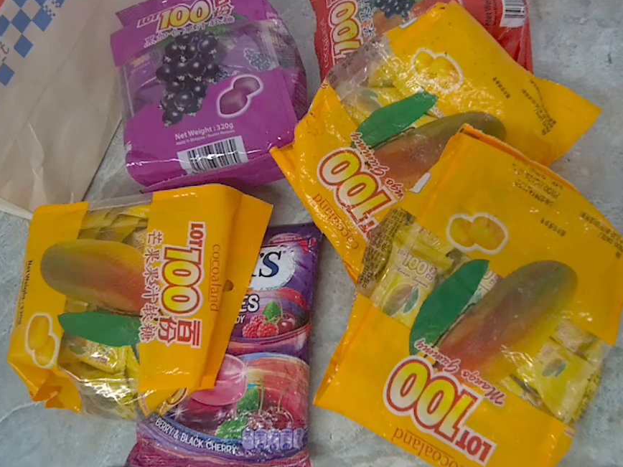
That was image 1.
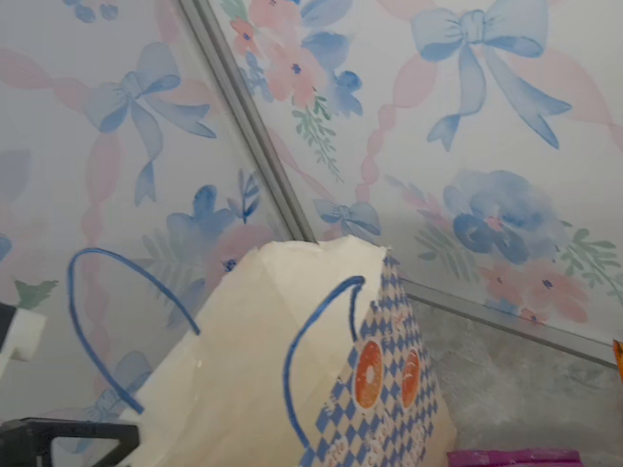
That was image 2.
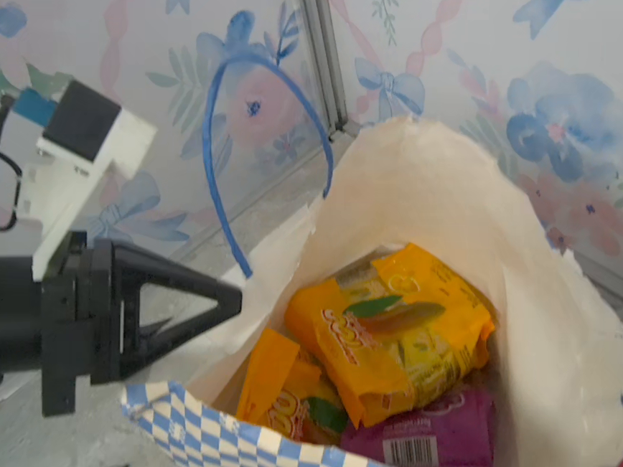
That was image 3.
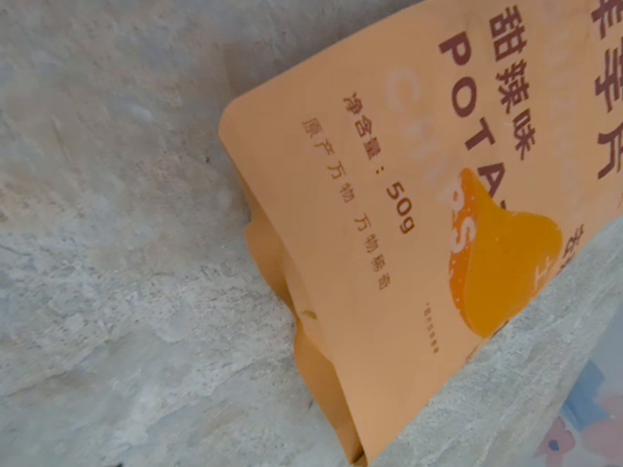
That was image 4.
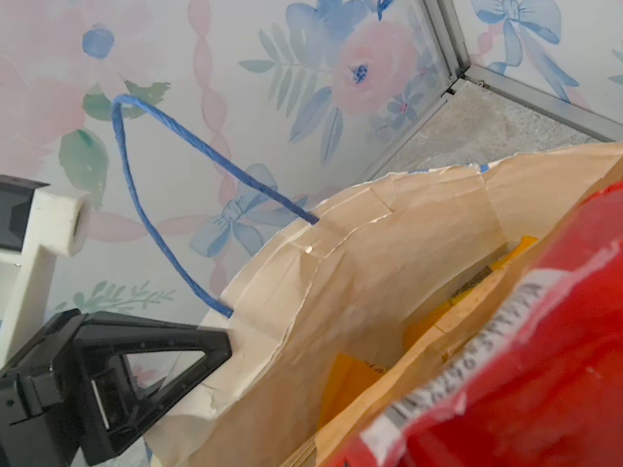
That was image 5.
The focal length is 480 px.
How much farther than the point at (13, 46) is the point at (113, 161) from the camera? 94 millimetres more distance.
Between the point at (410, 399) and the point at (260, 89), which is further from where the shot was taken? The farther one is the point at (260, 89).
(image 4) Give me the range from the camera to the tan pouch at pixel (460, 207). It's about 164 millimetres away.
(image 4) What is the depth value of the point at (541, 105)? About 181 millimetres from the camera.
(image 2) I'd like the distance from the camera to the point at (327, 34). The depth is 587 millimetres.
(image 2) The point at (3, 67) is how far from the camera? Somewhere near 569 millimetres.
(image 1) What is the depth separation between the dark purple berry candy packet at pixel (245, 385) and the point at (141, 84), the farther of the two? by 71 millimetres
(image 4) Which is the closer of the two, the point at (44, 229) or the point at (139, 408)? The point at (44, 229) is the nearer one.
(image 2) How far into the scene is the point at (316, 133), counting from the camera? 723 millimetres or so.
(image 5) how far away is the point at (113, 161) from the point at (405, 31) About 421 millimetres.
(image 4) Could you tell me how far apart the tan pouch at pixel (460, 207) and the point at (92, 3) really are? It's about 121 millimetres.
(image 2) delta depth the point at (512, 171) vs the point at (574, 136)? The point at (512, 171) is farther by 75 millimetres.
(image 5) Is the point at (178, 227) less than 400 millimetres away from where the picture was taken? No
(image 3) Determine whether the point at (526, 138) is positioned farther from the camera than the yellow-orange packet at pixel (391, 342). Yes
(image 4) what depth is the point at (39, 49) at Roughly 125 millimetres.
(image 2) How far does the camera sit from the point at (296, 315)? Estimated at 546 millimetres.
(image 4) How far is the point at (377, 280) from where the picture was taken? Looks like 149 millimetres.
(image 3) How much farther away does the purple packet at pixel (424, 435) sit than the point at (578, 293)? It's 102 millimetres deeper.
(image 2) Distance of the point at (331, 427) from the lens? Close to 312 millimetres.
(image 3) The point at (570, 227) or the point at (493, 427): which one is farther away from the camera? The point at (570, 227) is further away.
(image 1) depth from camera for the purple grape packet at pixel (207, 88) Somewhere near 378 millimetres.
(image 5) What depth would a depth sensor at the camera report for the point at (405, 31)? That's 680 millimetres.
